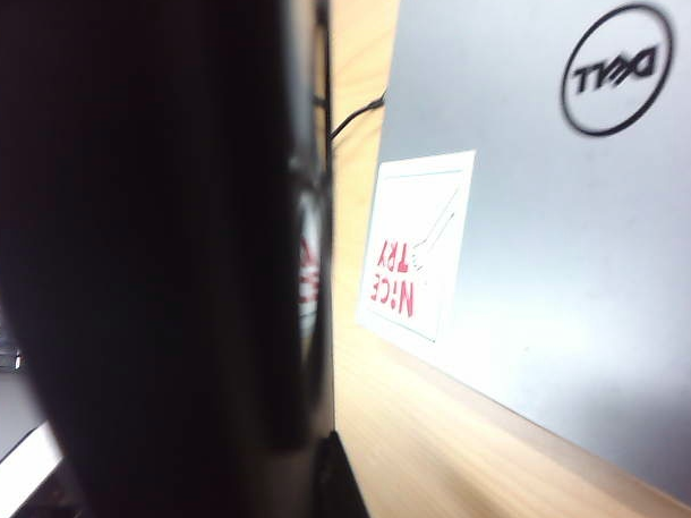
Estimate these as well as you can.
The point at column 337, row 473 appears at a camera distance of 8.4cm.
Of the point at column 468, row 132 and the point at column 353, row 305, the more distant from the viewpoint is the point at column 353, row 305.
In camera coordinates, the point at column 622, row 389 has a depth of 14.1cm.
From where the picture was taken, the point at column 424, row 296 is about 23.8cm away.
